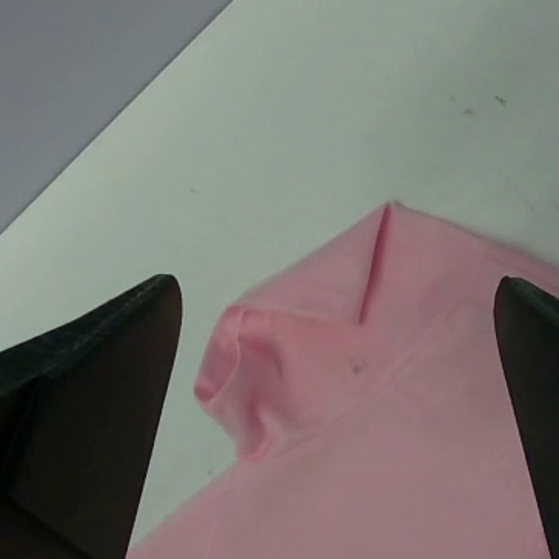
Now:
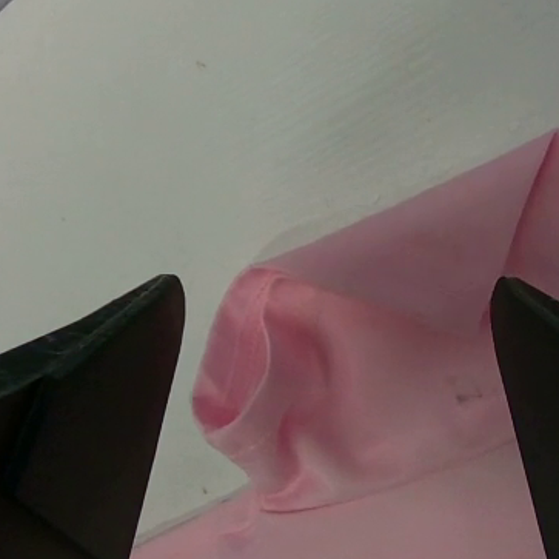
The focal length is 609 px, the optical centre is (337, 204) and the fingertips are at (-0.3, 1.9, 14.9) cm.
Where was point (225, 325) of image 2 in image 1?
[214, 348]
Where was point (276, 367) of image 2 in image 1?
[245, 364]
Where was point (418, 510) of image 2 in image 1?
[336, 445]
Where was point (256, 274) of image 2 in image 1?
[232, 312]
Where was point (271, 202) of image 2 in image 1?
[239, 267]
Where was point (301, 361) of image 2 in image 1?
[262, 363]
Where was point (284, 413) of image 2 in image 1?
[250, 391]
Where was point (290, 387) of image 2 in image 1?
[254, 376]
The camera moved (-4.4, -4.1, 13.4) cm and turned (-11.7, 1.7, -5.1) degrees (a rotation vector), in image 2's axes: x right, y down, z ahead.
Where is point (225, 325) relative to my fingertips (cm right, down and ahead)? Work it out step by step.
Match in image 1: (214, 348)
Lens distortion: small
Corrected for the turn = (214, 348) rotated by (11.7, -1.7, 5.1) degrees = (192, 210)
Disparity in y = 210 - 325 = -115 px
Pixels from centre = 210 - 204 = 6 px
Depth = (focal length * move down - pixels from centre * move ahead) / disparity = (609 * (-4.1) - 6 * 13.4) / (-115) = (-2496.9 - 80.4) / (-115) = -2577.3 / (-115) = 22.4 cm
Right of the camera = (x - centre x) * depth / focal length = (225 - 337) * 22.4 / 609 = -4.1 cm
Down from the camera = (y - centre y) * depth / focal length = (325 - 204) * 22.4 / 609 = 4.5 cm
From the fingertips = (right, down, depth) - fingertips = (-4.1, 4.5, 22.4) - (-0.3, 1.9, 14.9) = (-3.8, 2.6, 7.5) cm
Is that point where the fingertips would close? no
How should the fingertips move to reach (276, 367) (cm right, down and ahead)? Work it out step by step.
Match in image 1: (245, 364)
Lens distortion: small
Corrected for the turn = (245, 364) rotated by (11.7, -1.7, 5.1) degrees = (221, 227)
Disparity in y = 227 - 367 = -140 px
Pixels from centre = 227 - 204 = 23 px
Depth = (focal length * move down - pixels from centre * move ahead) / disparity = (609 * (-4.1) - 23 * 13.4) / (-140) = (-2496.9 - 308.2) / (-140) = -2805.1 / (-140) = 20.0 cm
Right of the camera = (x - centre x) * depth / focal length = (276 - 337) * 20.0 / 609 = -2.0 cm
Down from the camera = (y - centre y) * depth / focal length = (367 - 204) * 20.0 / 609 = 5.4 cm
From the fingertips = (right, down, depth) - fingertips = (-2.0, 5.4, 20.0) - (-0.3, 1.9, 14.9) = (-1.7, 3.5, 5.1) cm
Is that point where the fingertips would close? no
